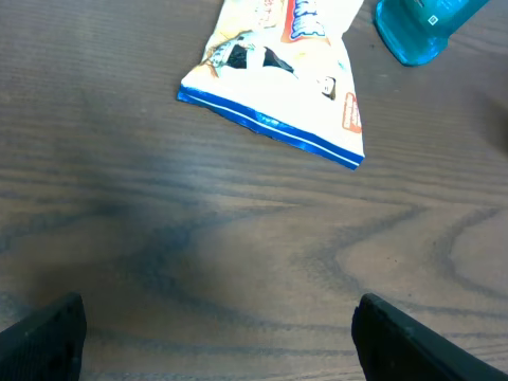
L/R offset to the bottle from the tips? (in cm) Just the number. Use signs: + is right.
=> 17.7
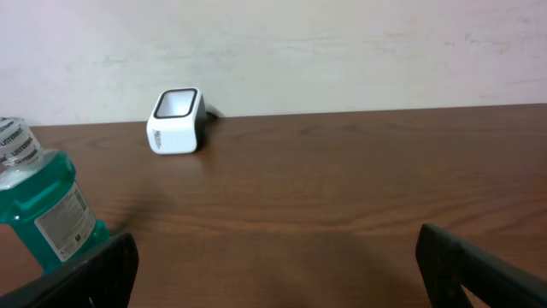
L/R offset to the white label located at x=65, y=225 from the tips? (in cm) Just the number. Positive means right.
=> -19.6
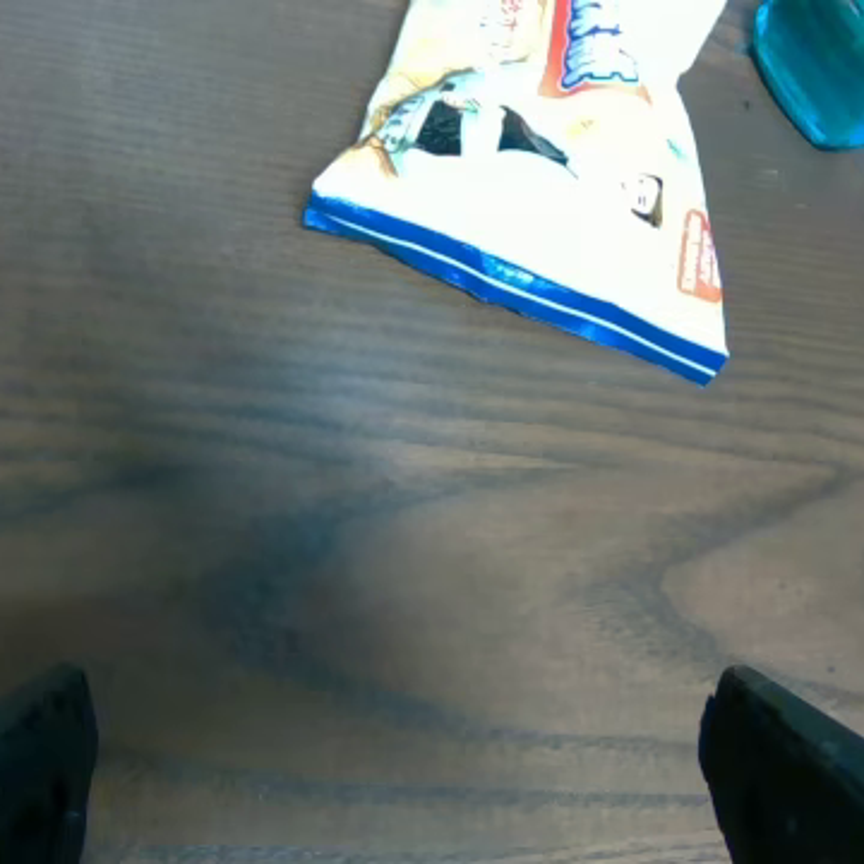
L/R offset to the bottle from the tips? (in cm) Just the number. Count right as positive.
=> 17.7
